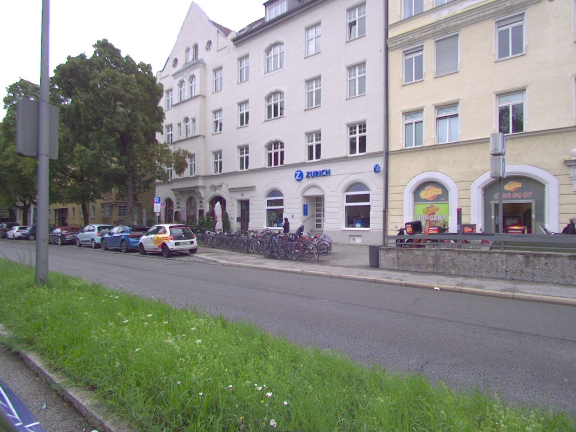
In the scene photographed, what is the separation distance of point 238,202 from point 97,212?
27.6m

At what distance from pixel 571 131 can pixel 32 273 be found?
19.4m

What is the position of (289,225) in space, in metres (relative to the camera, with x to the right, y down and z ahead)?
(0.13, 0.60, 22.32)

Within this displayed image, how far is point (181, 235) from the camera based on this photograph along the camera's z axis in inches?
682

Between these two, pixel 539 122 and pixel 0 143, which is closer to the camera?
pixel 539 122

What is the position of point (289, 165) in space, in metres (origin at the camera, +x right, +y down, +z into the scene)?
(0.07, -3.47, 25.29)

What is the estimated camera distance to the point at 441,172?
60.4 feet

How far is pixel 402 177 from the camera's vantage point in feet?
64.9

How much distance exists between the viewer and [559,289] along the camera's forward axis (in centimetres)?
799

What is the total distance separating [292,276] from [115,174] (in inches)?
769

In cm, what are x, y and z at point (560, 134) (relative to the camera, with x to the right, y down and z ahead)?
(1157, -337, 1524)

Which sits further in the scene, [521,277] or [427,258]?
[427,258]

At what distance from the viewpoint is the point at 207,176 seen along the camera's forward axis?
31.5 meters

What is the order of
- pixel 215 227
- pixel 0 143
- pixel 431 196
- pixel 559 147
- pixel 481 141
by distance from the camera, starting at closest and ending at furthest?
pixel 559 147 < pixel 481 141 < pixel 431 196 < pixel 215 227 < pixel 0 143

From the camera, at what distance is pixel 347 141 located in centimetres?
2235

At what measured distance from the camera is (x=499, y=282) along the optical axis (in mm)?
8953

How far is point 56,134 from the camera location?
690cm

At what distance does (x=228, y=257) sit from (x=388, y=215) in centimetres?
941

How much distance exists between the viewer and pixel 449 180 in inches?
714

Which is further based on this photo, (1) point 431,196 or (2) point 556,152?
(1) point 431,196

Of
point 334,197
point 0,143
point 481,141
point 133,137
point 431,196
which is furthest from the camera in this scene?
point 0,143

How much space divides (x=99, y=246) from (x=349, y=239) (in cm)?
1542

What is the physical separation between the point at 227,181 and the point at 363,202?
36.9ft
